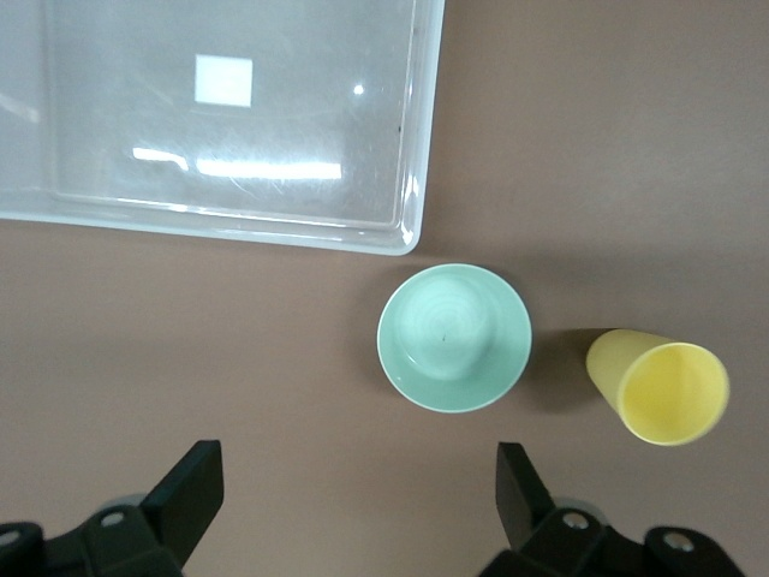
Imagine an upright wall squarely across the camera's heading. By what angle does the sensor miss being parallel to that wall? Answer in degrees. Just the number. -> 81
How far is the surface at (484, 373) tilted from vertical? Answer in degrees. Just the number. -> 18
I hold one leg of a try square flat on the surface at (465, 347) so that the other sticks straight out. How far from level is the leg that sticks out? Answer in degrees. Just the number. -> 89
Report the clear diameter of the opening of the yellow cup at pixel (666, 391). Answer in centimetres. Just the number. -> 6.9
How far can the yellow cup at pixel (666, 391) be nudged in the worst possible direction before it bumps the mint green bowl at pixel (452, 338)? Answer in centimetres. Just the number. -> 5.7
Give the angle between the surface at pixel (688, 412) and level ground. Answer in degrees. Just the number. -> 78
